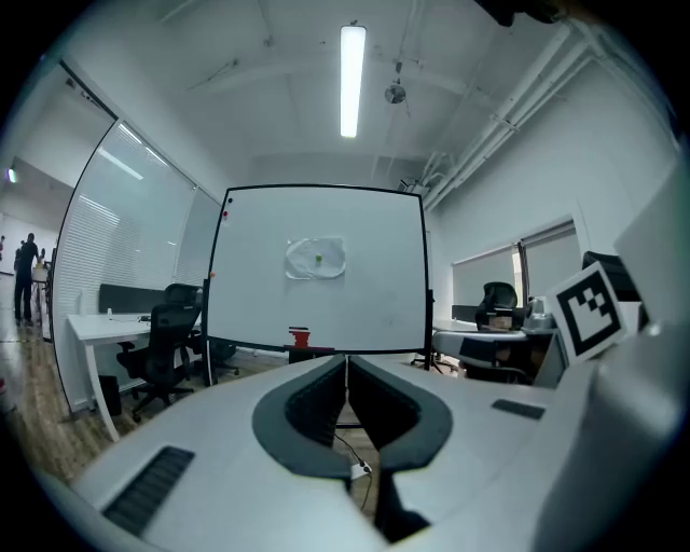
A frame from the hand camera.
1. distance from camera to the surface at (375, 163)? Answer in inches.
Roughly 109.3 in.
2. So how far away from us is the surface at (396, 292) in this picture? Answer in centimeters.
Roughly 80.0 cm.
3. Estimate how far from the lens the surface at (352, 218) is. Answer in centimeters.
Roughly 84.2 cm.
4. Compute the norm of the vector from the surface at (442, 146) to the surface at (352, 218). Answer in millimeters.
Roughly 2862 mm.
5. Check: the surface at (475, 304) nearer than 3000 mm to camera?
Yep.
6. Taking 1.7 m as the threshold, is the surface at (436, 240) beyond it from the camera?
Yep.
